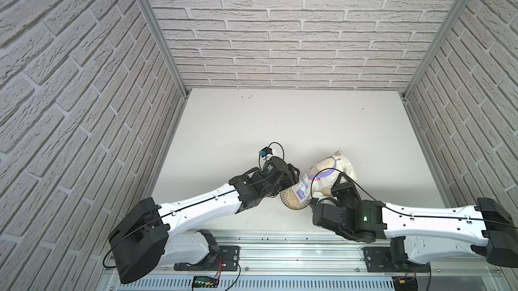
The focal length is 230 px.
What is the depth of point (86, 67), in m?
0.64
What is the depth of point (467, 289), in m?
0.72
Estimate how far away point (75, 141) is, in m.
0.61
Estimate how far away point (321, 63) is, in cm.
112.5
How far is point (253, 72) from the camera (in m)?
1.16
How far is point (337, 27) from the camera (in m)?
0.98
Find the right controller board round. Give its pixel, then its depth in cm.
(406, 288), 70.3 cm
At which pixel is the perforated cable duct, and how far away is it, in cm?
(182, 283), 71.2 cm
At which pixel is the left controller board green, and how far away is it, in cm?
(198, 281), 73.3 cm
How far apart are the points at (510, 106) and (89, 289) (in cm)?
133.3
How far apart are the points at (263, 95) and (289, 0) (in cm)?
49.6
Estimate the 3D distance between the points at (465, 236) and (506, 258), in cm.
7.3
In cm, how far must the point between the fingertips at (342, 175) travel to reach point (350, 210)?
18.4
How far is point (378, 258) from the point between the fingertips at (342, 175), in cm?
28.5
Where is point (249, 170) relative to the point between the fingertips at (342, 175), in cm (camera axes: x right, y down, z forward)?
-28.6, -4.1, -10.7
